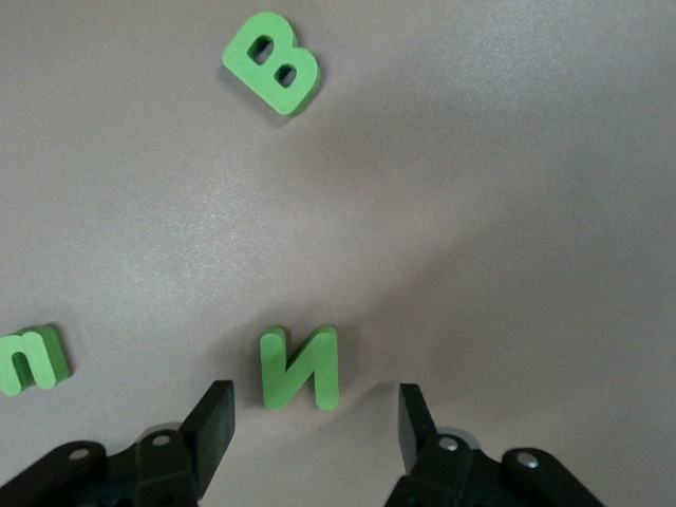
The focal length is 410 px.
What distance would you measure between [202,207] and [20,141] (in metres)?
0.072

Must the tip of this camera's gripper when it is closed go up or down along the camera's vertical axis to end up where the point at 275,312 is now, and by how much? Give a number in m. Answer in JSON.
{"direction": "up", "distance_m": 0.041}

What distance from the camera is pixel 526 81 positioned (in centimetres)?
14.6

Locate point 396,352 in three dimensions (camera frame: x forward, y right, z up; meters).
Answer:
(0.162, 0.022, -0.037)

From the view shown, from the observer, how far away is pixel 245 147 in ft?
0.498

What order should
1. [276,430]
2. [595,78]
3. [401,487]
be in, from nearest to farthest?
[401,487]
[595,78]
[276,430]

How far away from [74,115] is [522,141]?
0.166 metres

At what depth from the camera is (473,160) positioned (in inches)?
5.93

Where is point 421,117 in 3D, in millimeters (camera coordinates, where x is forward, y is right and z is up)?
(149, 29, 51)

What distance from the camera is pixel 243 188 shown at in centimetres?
15.4

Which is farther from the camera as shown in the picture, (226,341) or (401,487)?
(226,341)

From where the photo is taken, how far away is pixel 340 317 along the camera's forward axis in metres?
0.161

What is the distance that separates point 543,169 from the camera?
15.1 cm

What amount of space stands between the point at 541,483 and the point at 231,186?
133 millimetres

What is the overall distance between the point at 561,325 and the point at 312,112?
126 millimetres

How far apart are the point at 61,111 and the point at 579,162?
193 mm

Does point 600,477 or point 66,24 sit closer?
point 66,24

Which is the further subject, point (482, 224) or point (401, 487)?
point (482, 224)

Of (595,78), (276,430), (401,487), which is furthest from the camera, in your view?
(276,430)

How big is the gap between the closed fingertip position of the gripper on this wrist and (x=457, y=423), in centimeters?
5.8

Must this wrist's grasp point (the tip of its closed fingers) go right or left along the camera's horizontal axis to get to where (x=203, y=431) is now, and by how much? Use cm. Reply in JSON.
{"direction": "left", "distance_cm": 3.1}

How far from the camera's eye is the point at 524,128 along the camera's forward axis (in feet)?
0.487

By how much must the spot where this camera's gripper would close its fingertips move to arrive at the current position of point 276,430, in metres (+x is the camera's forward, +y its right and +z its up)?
(0.004, -0.017, -0.009)

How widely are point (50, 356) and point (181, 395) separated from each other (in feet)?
0.171

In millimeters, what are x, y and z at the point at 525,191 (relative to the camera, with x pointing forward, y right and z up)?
(152, 69, 25)

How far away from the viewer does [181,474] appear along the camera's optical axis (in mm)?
91

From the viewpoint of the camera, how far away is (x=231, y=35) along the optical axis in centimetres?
14.6
